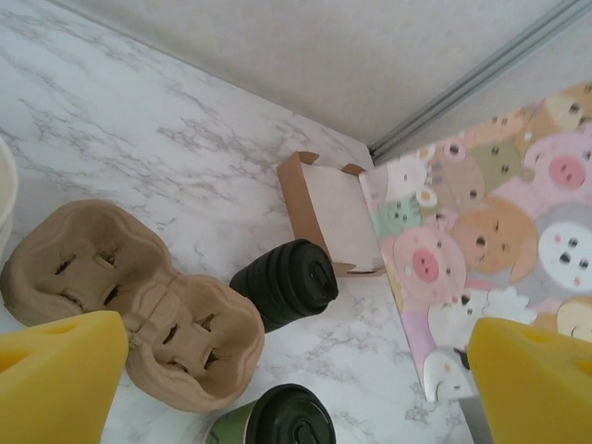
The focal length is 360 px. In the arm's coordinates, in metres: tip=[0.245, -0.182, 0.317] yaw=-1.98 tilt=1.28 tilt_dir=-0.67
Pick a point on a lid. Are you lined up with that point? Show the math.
Lid: pixel (289, 415)
Where the gripper would land if lowered vertically: (42, 441)
Offset right in the picture ≈ 0.146 m
Offset up in the picture ≈ 0.020 m
Picture right, in the arm's axes = (cos(yaw), sin(yaw)) = (cos(-1.98), sin(-1.98)) = (-0.398, -0.917)
Picture up, in the arm's axes = (-sin(yaw), cos(yaw)) = (0.917, -0.398)
Move = offset right · picture right + offset up · picture up = 0.146 · (-0.398, -0.917) + 0.020 · (0.917, -0.398) = (-0.040, -0.142) m
Goal = tip + move = (0.245, -0.182) + (-0.040, -0.142) = (0.205, -0.324) m
Distance to move = √((-0.040)² + (-0.142)²) = 0.148 m
Lined up (within 0.02 m)? 0.148 ≥ 0.02, so no
